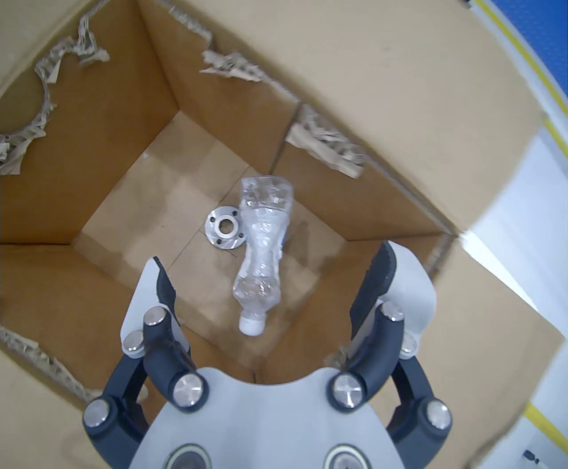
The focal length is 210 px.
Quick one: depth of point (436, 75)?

5.5 in

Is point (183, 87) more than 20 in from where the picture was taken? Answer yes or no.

no

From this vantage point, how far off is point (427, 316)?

3.1 in

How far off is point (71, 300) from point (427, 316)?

10.2 in

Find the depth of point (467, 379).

6.0 in

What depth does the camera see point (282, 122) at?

6.6 in

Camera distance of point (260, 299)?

9.9 in

